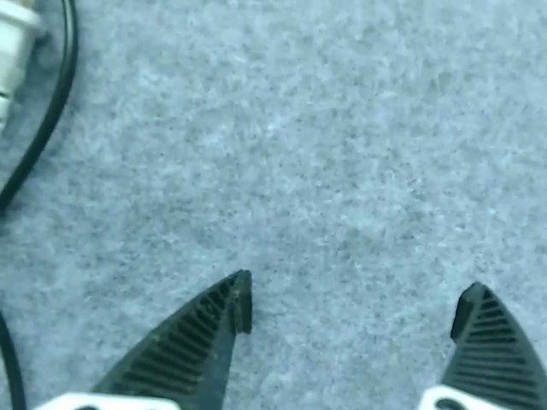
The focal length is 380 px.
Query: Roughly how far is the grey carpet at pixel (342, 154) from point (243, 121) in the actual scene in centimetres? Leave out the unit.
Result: 3.5
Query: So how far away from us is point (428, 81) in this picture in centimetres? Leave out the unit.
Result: 13.5
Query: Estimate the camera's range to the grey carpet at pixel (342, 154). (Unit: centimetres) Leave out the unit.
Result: 13.1
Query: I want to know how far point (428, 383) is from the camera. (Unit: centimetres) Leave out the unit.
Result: 13.1
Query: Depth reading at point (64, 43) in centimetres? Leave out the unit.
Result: 11.7
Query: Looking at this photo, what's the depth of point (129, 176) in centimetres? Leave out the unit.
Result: 12.3
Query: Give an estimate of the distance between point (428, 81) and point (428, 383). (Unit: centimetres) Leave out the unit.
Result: 10.4
